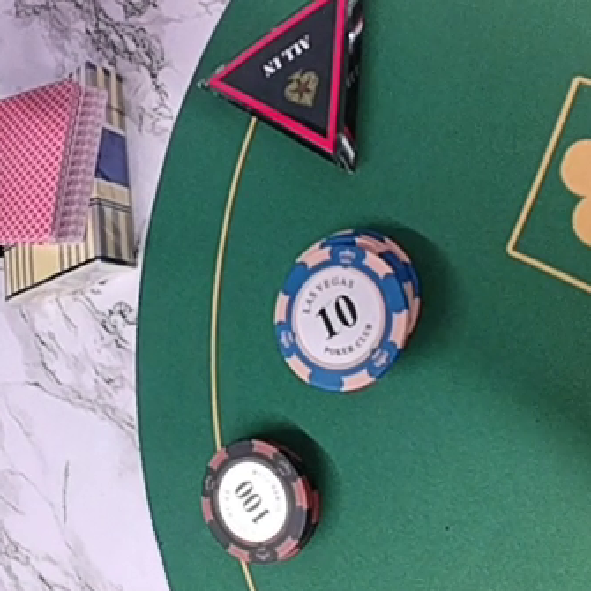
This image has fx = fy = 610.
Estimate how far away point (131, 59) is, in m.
0.24
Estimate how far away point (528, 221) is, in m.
0.15
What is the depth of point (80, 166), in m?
0.22
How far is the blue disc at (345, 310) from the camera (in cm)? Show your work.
True size: about 4.0 cm
Edge pixels: (309, 383), (374, 252)
Size in the image = sqrt((374 - 309)^2 + (383 - 252)^2) = 146 px
Distance from the camera = focal length * true size / size in the image = 610 * 4.0 / 146 = 16.7 cm
